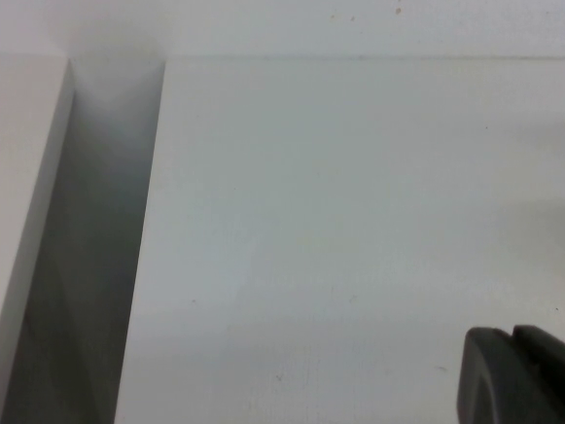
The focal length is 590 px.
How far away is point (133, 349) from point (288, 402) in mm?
84

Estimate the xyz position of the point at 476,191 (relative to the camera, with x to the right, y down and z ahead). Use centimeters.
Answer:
(13.8, -1.5, 42.0)

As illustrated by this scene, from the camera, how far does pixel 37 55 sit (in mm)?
536

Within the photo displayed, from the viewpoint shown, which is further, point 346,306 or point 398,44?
point 398,44

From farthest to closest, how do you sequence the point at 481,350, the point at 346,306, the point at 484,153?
the point at 484,153 > the point at 346,306 > the point at 481,350

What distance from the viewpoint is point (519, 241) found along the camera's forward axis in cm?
37.9

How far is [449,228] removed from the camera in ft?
1.271

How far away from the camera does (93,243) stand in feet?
2.207

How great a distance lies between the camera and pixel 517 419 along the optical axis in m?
0.077

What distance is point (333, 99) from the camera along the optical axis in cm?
51.1

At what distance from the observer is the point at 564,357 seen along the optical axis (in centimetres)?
9.6

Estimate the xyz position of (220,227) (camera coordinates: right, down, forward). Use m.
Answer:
(-0.040, 0.010, 0.377)

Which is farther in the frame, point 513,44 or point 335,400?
point 513,44

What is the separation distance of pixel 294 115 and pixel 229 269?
7.33 inches

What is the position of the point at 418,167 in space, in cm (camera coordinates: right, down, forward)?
(10.1, -3.3, 43.9)

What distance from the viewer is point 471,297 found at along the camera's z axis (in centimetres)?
34.0

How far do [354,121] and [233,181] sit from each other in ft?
0.424

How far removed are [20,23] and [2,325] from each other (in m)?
0.308

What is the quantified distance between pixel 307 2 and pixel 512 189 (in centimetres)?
24.8

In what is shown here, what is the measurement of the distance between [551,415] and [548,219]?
35.2cm

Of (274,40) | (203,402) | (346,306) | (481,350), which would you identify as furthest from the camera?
(274,40)

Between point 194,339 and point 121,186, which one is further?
point 121,186

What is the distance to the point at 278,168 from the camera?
0.429m
